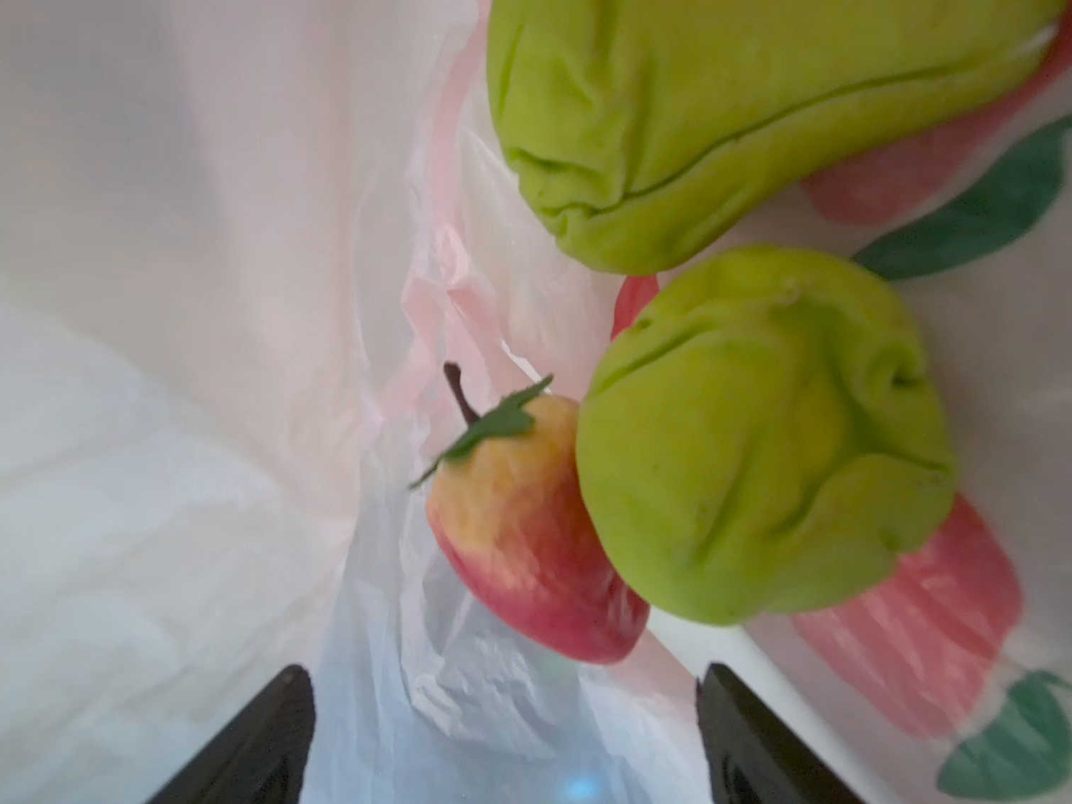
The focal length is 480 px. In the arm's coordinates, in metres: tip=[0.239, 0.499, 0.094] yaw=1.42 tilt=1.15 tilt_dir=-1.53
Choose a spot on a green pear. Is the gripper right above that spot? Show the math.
Green pear: at (767, 461)
Spot straight below the gripper: (643, 625)
Gap right in the picture: about 0.010 m
Gap up in the picture: about 0.050 m
Picture right, in the arm's axes = (cos(yaw), sin(yaw)) = (cos(1.42), sin(1.42)) = (0.150, 0.989)
Picture up, in the arm's axes = (-sin(yaw), cos(yaw)) = (-0.989, 0.150)
Move = gap right * picture right + gap up * picture up = 0.010 * (0.150, 0.989) + 0.050 * (-0.989, 0.150) = (-0.048, 0.017) m
Target = tip + move = (0.239, 0.499) + (-0.048, 0.017) = (0.191, 0.516) m
Distance to move = sqrt((-0.048)^2 + 0.017^2) = 0.051 m
Lined up (within 0.02 m)? 0.051 >= 0.02, so no
